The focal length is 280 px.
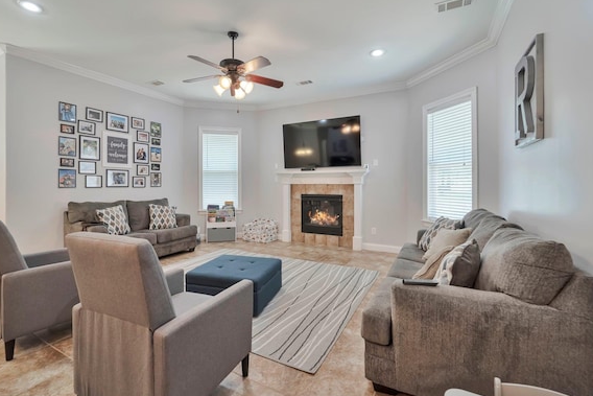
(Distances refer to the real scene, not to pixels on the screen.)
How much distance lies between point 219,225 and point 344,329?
12.8 feet

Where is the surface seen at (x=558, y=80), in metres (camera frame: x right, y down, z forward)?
(1.53, -0.69, 1.70)

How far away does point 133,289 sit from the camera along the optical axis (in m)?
1.17

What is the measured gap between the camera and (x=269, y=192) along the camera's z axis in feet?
20.0

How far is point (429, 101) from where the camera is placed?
4361 millimetres

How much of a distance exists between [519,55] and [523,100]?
0.63 meters

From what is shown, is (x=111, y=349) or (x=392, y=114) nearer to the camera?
(x=111, y=349)

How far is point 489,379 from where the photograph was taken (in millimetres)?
1406

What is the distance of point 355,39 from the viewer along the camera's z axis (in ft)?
10.9

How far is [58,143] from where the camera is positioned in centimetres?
384

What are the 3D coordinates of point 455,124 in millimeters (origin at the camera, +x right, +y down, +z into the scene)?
(2184, -1013, 3966)

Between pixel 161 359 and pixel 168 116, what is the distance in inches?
206

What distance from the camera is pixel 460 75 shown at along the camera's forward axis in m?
3.83

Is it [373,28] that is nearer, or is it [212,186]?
[373,28]

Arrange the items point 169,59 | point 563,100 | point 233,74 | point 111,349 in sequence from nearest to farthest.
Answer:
1. point 111,349
2. point 563,100
3. point 233,74
4. point 169,59

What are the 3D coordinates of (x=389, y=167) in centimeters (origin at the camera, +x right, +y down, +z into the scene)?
(161, -53, 497)

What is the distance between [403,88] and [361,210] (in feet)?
7.21

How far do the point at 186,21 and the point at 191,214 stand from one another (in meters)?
3.85

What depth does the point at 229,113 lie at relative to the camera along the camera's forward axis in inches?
236

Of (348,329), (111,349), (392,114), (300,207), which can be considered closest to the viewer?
(111,349)

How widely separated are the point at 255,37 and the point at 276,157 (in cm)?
298

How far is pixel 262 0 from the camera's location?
8.41 ft

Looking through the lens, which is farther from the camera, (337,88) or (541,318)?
(337,88)
